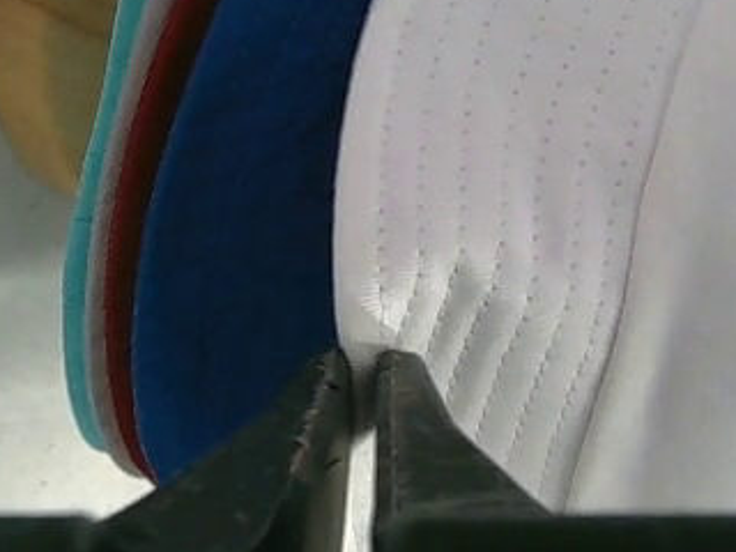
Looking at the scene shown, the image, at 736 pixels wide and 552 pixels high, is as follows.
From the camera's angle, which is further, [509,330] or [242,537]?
[509,330]

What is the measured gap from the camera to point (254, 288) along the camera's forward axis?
156 millimetres

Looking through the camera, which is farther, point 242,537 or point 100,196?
point 100,196

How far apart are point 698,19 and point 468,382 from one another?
8.1cm

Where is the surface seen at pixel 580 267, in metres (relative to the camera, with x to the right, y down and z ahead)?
(0.040, -0.002, 0.166)

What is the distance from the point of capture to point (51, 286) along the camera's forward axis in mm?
292

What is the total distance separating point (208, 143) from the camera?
150mm

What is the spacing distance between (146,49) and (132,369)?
2.22 inches

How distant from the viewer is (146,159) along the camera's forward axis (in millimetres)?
154

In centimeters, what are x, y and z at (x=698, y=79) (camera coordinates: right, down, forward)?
(6.2, -3.7, 16.7)

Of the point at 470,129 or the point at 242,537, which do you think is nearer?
the point at 242,537

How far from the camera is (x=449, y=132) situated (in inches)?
6.01

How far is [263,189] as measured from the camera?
15.3 cm

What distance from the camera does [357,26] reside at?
0.150 meters

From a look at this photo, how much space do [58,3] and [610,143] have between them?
0.137 m

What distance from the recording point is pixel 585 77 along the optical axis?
16.2 centimetres

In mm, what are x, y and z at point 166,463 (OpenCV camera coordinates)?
(-36, 34, 163)

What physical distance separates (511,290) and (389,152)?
0.034 metres

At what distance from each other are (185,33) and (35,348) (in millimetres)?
179

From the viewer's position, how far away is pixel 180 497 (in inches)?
3.38

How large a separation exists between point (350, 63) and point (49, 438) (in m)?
0.225
